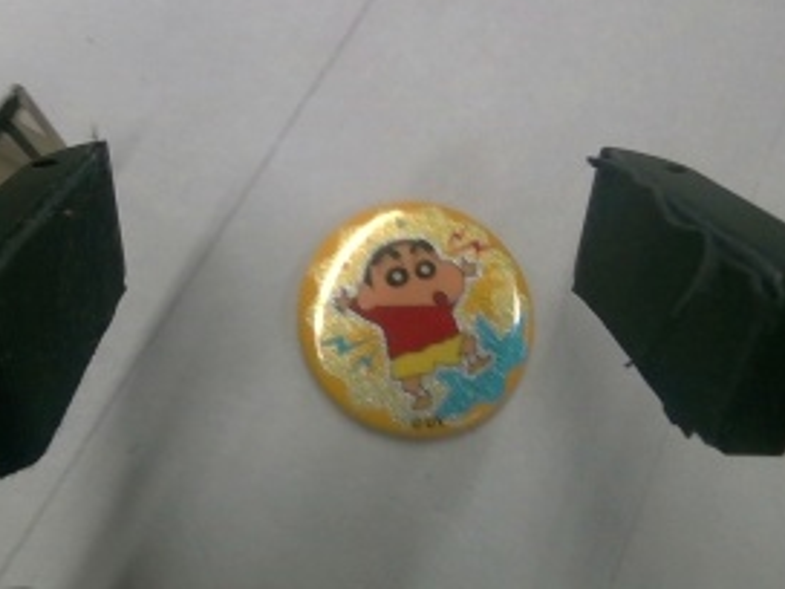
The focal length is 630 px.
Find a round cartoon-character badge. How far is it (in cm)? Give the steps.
Position in the image: (417, 333)
Opposite edges: (415, 203), (415, 434)
Size in the image = 434 - 203 = 231 px
Real size ~ 4.3 cm
Distance from the camera = focal length * real size / size in the image = 630 * 4.3 / 231 = 11.7 cm
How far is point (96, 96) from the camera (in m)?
0.135
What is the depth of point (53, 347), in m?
0.077
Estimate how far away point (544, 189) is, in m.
0.128
